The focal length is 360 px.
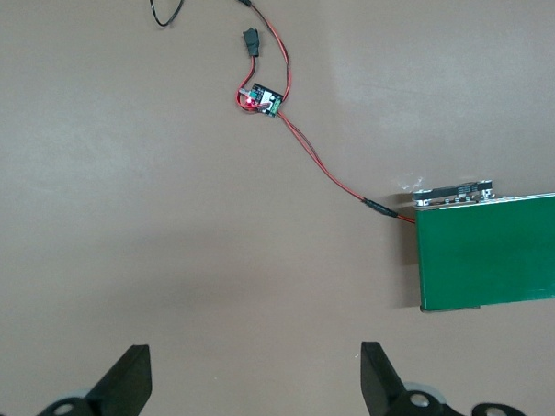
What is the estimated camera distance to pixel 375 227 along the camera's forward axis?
567mm

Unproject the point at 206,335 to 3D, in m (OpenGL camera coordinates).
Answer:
(-0.123, -0.221, -0.609)

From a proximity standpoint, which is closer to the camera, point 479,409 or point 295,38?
point 479,409

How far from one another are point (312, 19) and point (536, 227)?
1.421 ft

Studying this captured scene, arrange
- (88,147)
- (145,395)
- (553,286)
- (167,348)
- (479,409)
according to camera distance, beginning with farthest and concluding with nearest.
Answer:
1. (167,348)
2. (88,147)
3. (553,286)
4. (145,395)
5. (479,409)

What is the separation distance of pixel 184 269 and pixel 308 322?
8.93 inches

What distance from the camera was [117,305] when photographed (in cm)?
61.1

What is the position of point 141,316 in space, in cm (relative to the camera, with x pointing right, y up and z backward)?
(-23.5, -18.8, -61.1)

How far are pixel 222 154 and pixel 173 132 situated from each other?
0.281ft

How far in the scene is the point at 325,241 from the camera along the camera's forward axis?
575 mm

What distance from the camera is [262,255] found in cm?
58.4

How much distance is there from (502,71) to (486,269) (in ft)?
0.962

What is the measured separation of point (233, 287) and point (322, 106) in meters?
0.326

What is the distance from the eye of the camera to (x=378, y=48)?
20.90 inches

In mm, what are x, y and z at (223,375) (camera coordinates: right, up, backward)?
(-95, -294, -617)

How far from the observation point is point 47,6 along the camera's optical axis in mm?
548

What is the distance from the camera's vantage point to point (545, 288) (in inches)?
19.18

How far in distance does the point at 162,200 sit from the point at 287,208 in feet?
0.669

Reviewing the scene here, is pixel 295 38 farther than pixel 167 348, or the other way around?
pixel 167 348

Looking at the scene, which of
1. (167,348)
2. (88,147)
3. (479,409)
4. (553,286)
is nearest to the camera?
(479,409)

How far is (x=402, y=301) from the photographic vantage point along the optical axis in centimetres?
58.0

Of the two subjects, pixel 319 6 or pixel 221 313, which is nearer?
pixel 319 6

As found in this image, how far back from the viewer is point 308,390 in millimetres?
611
